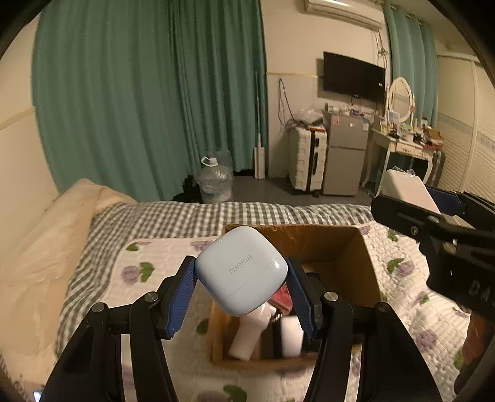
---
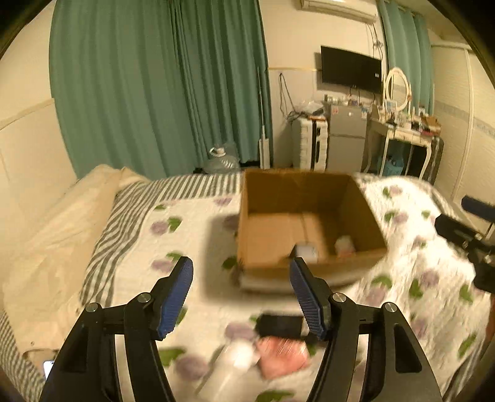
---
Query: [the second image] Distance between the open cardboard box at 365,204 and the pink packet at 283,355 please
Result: Somewhere around 279 millimeters.
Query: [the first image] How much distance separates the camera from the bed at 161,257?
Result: About 355 millimeters from the camera.
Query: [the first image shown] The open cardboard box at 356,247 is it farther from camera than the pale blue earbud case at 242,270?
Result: yes
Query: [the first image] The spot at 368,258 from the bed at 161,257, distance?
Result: Approximately 372 millimeters.
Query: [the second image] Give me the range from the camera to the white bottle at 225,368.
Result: The depth is 175 millimeters.
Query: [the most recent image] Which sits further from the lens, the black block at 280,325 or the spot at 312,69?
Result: The spot at 312,69.
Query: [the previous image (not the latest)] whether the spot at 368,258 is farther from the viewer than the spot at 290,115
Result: no
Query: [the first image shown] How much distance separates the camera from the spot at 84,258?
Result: I'd estimate 343 millimeters.
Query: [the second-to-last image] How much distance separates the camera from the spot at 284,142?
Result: I'd estimate 1932 millimeters.
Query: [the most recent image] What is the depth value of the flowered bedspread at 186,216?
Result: 424 millimeters from the camera.
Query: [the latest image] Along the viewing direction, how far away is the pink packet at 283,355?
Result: Approximately 212 millimeters.
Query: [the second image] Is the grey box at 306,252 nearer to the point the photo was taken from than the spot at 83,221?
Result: yes
